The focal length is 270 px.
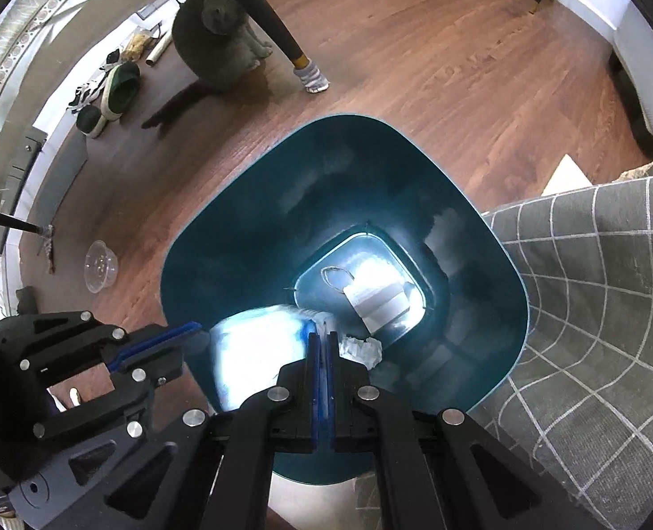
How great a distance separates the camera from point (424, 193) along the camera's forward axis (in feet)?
0.659

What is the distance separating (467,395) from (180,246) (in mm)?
238

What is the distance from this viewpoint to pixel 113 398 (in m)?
0.079

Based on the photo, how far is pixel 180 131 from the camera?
1.861ft

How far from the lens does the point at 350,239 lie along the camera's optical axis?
0.446 meters

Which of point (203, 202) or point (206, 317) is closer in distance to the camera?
point (206, 317)

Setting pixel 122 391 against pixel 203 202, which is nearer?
pixel 122 391

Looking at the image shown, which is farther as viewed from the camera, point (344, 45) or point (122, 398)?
point (344, 45)

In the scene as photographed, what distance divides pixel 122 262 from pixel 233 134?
42.7cm

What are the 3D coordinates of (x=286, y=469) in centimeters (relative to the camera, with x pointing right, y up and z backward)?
(-2.8, -14.6, -15.4)

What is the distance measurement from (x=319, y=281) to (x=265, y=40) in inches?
26.34

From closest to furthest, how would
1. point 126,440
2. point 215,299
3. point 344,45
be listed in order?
point 126,440, point 215,299, point 344,45

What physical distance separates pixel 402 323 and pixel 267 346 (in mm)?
307

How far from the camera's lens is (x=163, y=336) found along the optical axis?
118 millimetres

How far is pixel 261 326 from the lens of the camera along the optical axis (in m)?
0.139

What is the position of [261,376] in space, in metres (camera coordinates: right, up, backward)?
(-0.033, -0.058, -0.130)

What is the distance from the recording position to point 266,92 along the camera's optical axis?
0.527 meters

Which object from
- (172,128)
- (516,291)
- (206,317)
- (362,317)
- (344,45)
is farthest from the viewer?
(172,128)

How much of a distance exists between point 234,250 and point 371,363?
0.818ft

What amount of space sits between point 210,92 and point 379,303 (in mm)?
659

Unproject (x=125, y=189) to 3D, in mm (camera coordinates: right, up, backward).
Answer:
(-559, 214, -590)

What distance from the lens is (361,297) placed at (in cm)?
38.4

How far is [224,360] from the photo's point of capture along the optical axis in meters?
0.139
